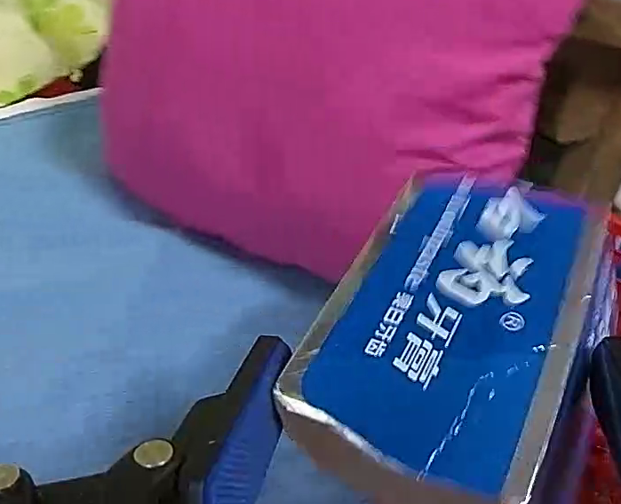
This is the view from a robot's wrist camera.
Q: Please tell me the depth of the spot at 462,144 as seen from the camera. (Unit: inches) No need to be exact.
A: The camera is 11 inches from the spot at 462,144.
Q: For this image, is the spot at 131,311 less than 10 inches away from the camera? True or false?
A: False
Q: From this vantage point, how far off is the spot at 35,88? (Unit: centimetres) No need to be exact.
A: I'd estimate 70 centimetres.
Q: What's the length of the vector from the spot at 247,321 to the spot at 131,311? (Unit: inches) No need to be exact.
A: Roughly 3 inches in a straight line.
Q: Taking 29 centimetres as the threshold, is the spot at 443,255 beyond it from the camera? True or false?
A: False
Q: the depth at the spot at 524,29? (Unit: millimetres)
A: About 252 millimetres.
